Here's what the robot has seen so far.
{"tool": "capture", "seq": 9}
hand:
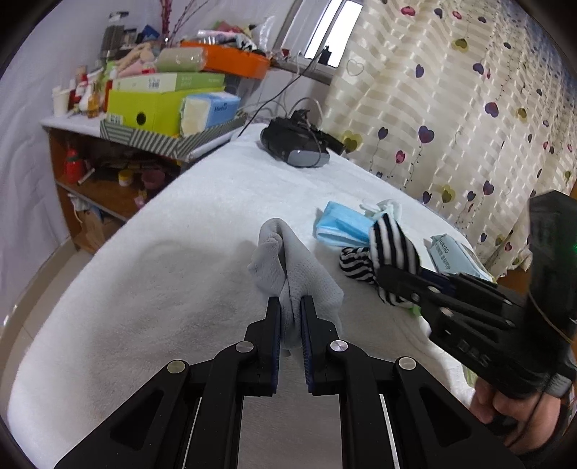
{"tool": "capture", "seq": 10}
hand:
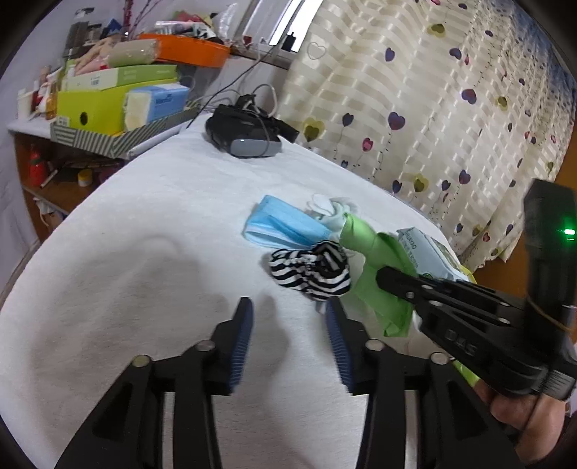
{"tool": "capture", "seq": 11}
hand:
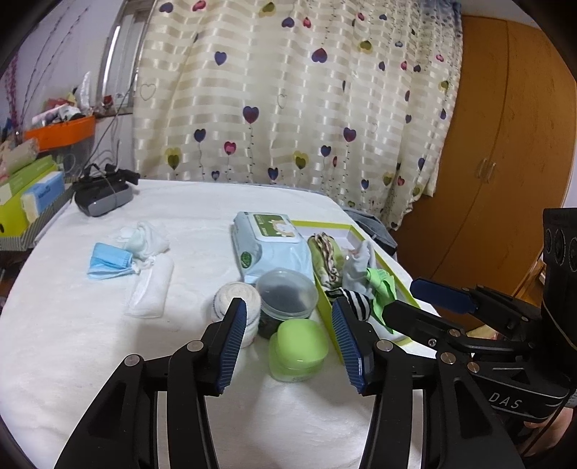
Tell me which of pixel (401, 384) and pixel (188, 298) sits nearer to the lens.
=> pixel (401, 384)
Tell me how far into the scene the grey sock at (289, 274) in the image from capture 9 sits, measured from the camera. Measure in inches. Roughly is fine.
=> 5
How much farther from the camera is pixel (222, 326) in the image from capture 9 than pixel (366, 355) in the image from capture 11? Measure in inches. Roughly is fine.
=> 3
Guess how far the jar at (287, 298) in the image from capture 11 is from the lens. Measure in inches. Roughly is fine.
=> 9
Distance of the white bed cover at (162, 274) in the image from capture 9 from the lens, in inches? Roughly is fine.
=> 6
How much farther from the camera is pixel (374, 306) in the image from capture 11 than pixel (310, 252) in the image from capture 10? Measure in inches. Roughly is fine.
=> 3
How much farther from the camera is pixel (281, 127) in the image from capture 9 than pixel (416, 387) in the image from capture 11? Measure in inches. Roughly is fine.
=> 12
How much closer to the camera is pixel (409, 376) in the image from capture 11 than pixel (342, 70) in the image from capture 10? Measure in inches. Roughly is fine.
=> 16
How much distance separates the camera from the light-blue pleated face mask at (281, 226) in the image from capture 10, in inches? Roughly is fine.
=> 9
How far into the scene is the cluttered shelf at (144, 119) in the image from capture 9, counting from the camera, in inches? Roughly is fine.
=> 11
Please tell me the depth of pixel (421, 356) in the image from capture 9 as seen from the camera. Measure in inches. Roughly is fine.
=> 7
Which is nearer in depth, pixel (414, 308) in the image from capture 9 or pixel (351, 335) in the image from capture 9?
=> pixel (351, 335) in the image from capture 9
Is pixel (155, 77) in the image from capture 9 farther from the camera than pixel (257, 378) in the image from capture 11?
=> yes
